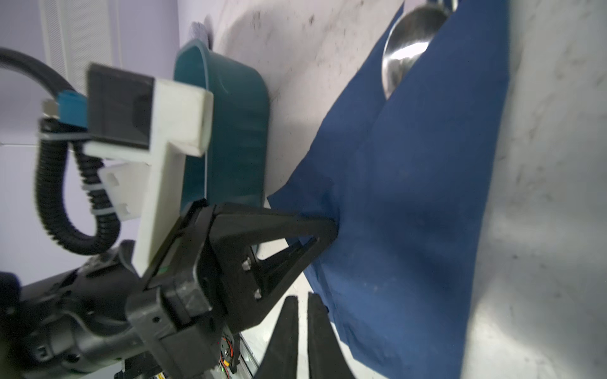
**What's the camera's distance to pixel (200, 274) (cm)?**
about 9.5 cm

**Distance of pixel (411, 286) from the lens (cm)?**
about 11.0 cm

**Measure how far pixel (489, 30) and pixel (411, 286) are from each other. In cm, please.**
about 11.0 cm

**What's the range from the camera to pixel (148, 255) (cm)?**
about 10.4 cm

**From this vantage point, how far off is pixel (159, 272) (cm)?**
about 9.7 cm

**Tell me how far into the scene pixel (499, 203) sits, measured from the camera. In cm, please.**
about 8.8 cm

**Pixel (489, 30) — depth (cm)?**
about 8.1 cm

